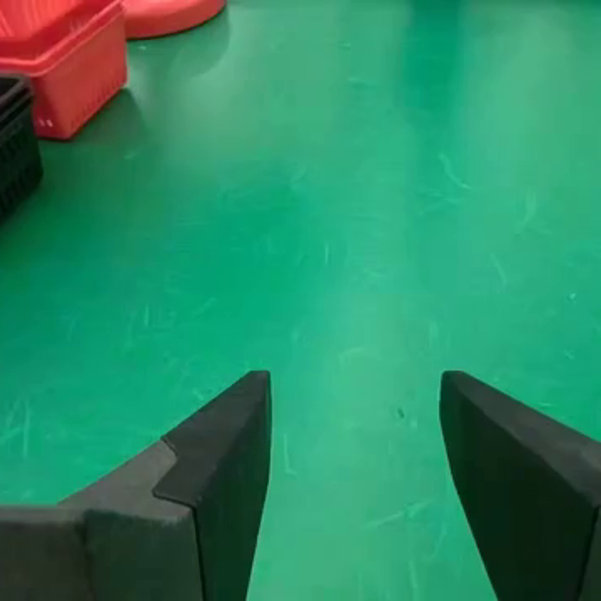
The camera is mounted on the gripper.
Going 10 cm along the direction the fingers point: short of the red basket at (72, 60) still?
yes

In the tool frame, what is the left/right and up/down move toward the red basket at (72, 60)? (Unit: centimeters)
left: 16.8 cm, up: 8.8 cm

